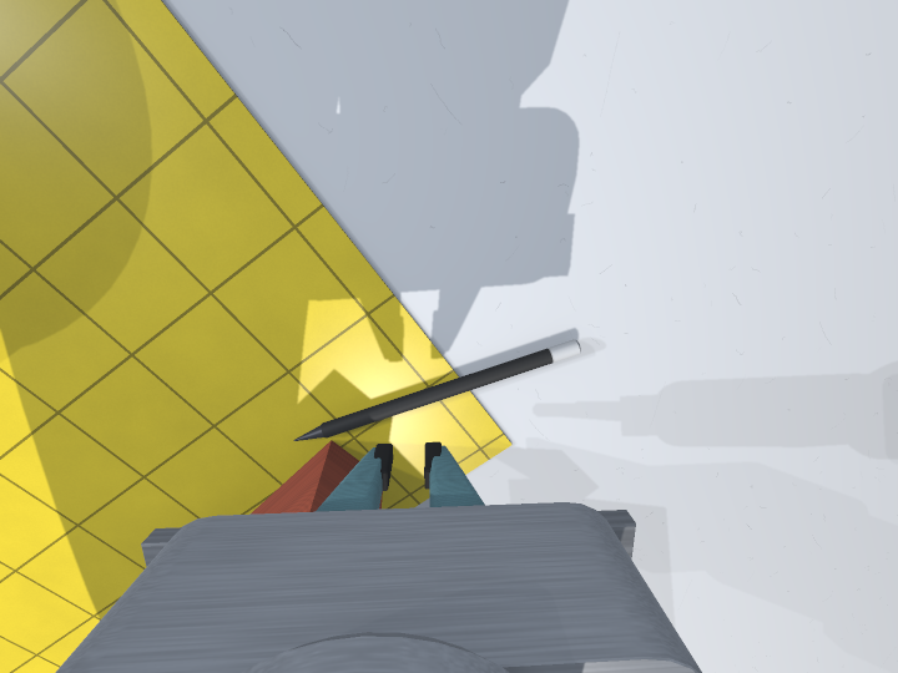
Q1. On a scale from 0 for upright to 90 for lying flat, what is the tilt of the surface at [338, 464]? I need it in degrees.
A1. 0

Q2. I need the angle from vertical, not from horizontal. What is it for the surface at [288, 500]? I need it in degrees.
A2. 0

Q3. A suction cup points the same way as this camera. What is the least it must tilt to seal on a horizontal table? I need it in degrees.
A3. 21

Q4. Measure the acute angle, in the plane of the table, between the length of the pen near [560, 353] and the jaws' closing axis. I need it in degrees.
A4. 17

